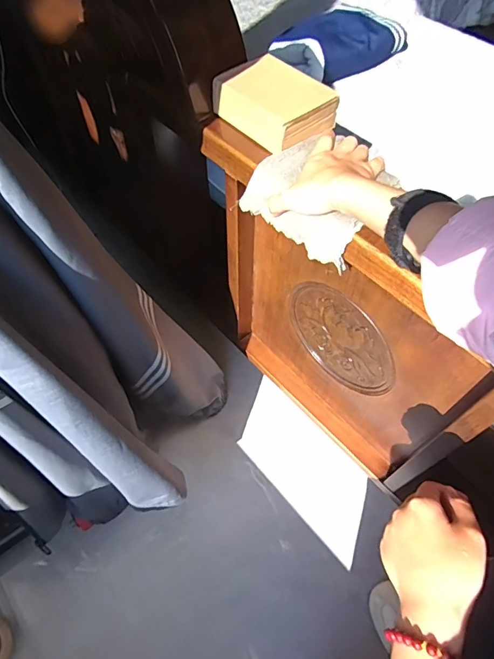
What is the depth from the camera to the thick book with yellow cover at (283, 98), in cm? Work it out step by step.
Edge pixels: (229, 71), (331, 128)
Physical size parallel to the image plane ≈ 14.1 cm
Size in pixels = √((331 − 229)² + (128 − 71)²) = 117 px
Focal length ≈ 430 px
Depth = focal length × physical size ÷ size in pixels = 430 × 14.1 ÷ 117 = 51.8 cm
